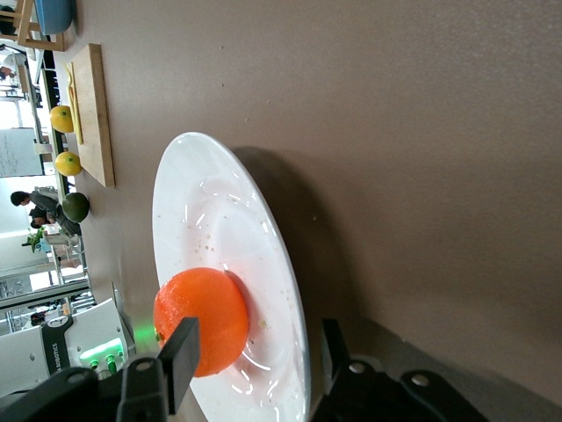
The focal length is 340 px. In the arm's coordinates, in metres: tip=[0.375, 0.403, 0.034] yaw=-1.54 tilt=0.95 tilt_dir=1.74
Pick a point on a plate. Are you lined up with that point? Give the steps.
Plate: pixel (212, 229)
Spot straight below the gripper: (323, 309)
Offset right in the image ≈ -0.123 m
Offset up in the image ≈ 0.020 m
Image right, in the arm's axes = (cos(yaw), sin(yaw)) = (cos(-1.54), sin(-1.54)) = (0.031, -1.000)
Image up, in the arm's axes = (-sin(yaw), cos(yaw)) = (1.000, 0.031)
Move = offset right * image right + offset up * image up = -0.123 * (0.031, -1.000) + 0.020 * (1.000, 0.031) = (0.016, 0.124) m
Target = tip + move = (0.375, 0.403) + (0.016, 0.124) = (0.391, 0.527) m
Distance to move = sqrt(0.016^2 + 0.124^2) = 0.125 m
Lined up (within 0.02 m)? 0.125 >= 0.02, so no
